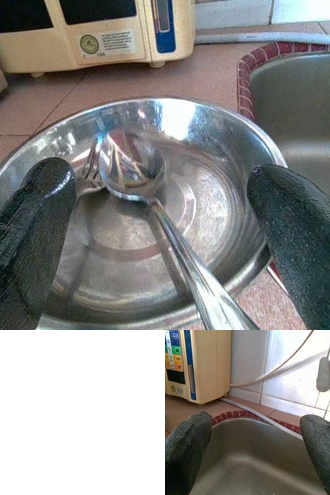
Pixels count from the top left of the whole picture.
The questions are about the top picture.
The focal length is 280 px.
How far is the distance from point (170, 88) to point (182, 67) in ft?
0.163

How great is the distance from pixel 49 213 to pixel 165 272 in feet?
0.255

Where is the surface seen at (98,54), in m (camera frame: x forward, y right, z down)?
(0.282, -0.069, -0.114)

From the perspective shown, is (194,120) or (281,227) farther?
(194,120)

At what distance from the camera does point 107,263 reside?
0.141 meters

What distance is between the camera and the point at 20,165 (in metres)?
0.167

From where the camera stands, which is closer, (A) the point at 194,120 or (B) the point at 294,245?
(B) the point at 294,245

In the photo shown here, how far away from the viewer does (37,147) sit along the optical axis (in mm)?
176

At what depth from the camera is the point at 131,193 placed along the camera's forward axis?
170 millimetres

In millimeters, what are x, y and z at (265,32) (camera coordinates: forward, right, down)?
(376, 134, -177)

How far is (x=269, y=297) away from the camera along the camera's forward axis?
123 millimetres

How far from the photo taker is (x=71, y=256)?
138 millimetres

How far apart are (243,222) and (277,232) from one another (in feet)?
0.194

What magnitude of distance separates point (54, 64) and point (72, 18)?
0.185 feet

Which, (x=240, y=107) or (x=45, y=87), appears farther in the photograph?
(x=45, y=87)

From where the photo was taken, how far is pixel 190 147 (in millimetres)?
188

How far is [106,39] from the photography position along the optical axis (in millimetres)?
271
